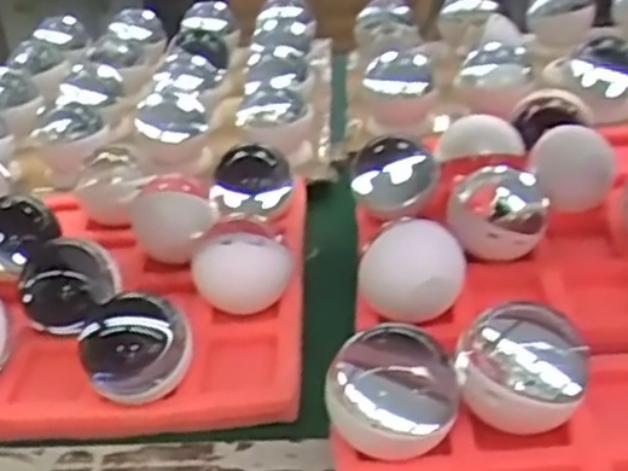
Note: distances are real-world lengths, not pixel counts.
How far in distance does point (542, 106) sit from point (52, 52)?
0.621 meters

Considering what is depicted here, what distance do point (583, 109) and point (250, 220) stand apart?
1.248 ft

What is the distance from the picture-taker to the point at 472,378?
19.21 inches

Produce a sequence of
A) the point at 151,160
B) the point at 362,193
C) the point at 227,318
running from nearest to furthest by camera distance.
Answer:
the point at 227,318 < the point at 362,193 < the point at 151,160

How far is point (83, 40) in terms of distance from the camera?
118.3cm

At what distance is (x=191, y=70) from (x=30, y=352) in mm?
442

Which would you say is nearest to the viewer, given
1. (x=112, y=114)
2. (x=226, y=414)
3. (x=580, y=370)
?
(x=580, y=370)

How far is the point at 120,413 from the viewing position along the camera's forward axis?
22.69 inches

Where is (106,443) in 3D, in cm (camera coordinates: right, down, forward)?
(-14.2, 14.3, 57.2)

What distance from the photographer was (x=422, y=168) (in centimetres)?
71.2

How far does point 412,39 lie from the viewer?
3.351 ft

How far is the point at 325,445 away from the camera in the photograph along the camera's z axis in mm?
540

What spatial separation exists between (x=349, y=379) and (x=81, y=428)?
220 millimetres

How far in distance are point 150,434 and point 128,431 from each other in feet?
0.050

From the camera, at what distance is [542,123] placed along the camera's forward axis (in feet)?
2.717

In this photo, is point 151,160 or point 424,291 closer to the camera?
point 424,291

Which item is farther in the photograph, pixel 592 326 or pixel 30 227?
pixel 30 227

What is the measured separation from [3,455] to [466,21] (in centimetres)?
72.7

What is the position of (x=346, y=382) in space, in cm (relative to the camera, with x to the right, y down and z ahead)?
(1.8, 8.2, 46.7)

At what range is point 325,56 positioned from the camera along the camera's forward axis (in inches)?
41.79

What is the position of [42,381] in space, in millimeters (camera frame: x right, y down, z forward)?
(-195, 105, 601)

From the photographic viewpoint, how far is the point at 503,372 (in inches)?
17.93

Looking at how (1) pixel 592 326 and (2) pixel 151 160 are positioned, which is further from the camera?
(2) pixel 151 160
